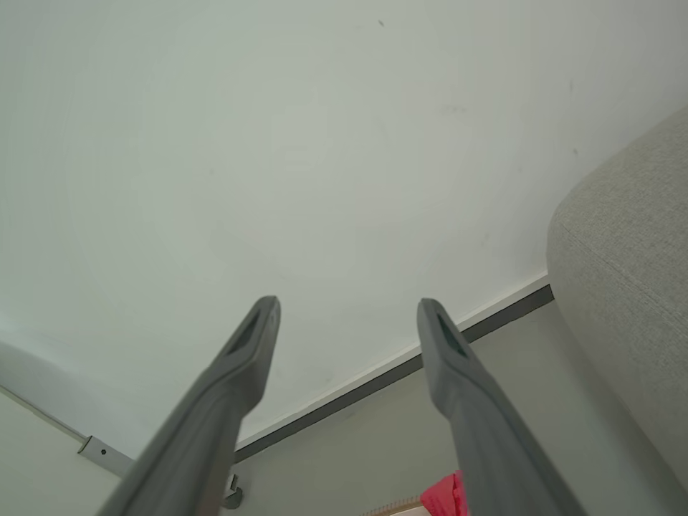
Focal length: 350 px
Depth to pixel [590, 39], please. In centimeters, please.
51.4 centimeters

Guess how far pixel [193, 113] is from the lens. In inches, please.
23.3 inches

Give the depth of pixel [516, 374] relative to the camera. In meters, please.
0.640 meters

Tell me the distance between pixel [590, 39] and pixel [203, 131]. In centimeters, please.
61.3 centimeters

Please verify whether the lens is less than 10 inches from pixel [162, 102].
No

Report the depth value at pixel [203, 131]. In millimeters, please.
602 millimeters

